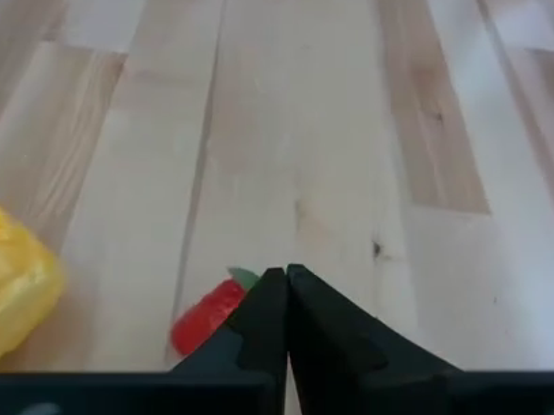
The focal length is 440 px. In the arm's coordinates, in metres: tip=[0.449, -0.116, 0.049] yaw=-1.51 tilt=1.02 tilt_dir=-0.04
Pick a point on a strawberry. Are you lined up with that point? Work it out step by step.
Strawberry: pixel (203, 319)
Going straight down, the gripper lands at: (250, 353)
Error right in the image ≈ -0.017 m
Error up in the image ≈ 0.006 m
Image right, in the arm's axes = (cos(yaw), sin(yaw)) = (cos(-1.51), sin(-1.51)) = (0.061, -0.998)
Image up, in the arm's axes = (-sin(yaw), cos(yaw)) = (0.998, 0.061)
Move = error right × image right + error up × image up = -0.017 × (0.061, -0.998) + 0.006 × (0.998, 0.061) = (0.005, 0.017) m
New position = tip + move = (0.449, -0.116) + (0.005, 0.017) = (0.454, -0.099) m
Distance to move = √(0.005² + 0.017²) = 0.018 m
Lined up (within 0.02 m)? 0.018 < 0.02, so yes
